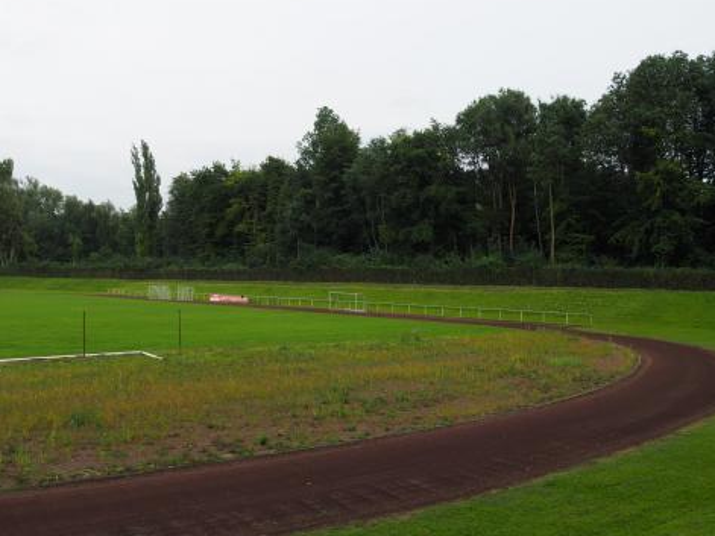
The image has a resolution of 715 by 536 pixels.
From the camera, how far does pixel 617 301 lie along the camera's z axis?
4934cm

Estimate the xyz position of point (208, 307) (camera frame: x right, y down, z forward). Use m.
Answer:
(-12.60, 3.36, 61.78)

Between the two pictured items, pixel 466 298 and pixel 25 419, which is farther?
pixel 466 298

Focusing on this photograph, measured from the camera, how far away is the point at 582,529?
9230 mm

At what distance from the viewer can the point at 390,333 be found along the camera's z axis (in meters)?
38.6

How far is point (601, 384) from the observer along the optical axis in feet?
70.3

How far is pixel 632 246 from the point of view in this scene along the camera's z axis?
233 feet

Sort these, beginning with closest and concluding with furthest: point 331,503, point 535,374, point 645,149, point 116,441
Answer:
1. point 331,503
2. point 116,441
3. point 535,374
4. point 645,149

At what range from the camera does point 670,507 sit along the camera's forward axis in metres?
9.99

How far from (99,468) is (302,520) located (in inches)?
182

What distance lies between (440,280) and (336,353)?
133ft

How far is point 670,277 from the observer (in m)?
51.2

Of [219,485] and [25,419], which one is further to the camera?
[25,419]

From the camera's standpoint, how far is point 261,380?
70.5ft

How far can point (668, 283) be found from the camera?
51.0 m

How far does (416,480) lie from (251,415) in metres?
6.16

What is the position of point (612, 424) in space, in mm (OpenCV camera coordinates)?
(5621, 3450, 15984)

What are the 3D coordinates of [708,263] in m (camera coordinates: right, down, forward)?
(31.52, -0.39, 65.72)

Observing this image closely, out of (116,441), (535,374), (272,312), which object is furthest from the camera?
(272,312)

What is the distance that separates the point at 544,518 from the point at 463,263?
70.2 meters

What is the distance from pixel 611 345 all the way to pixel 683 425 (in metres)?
17.1

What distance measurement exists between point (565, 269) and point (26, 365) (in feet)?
145

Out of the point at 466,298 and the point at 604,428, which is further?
the point at 466,298
